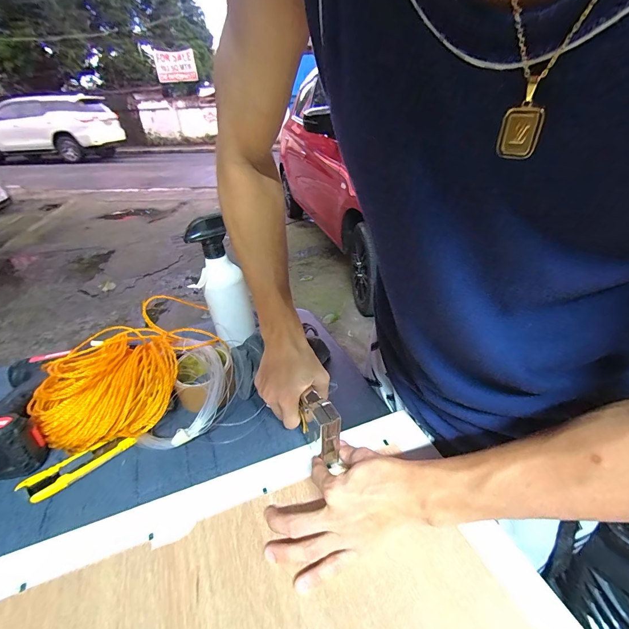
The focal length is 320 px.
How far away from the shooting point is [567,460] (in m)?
0.213

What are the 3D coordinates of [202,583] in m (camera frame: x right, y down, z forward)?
(-0.097, 0.234, 0.278)

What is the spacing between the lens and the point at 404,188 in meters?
0.196

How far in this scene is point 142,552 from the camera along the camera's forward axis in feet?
0.989

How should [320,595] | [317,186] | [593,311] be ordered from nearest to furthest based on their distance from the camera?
[593,311]
[320,595]
[317,186]

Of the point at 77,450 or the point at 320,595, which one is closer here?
the point at 320,595

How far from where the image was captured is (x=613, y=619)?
0.530 m

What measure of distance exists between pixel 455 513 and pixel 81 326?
2.612m

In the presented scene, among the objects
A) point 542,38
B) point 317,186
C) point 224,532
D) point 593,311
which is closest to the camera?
point 542,38

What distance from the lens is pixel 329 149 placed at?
1.872 metres

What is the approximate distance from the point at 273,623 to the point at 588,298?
1.112 ft

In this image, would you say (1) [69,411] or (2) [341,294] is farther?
(2) [341,294]

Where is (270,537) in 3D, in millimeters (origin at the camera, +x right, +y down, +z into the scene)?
(-42, 215, 308)

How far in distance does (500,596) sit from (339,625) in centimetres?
13.8

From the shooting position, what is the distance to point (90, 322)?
225.7 centimetres

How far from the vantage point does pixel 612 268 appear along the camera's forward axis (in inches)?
7.58

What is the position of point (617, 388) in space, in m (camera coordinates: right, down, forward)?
(0.272, 0.066, 0.286)

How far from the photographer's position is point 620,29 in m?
0.103

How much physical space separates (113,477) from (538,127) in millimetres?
496

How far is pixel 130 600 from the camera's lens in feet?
0.884

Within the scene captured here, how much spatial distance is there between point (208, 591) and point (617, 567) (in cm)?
67.8

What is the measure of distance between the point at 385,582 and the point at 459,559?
72 mm

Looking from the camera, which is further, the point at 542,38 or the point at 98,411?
the point at 98,411
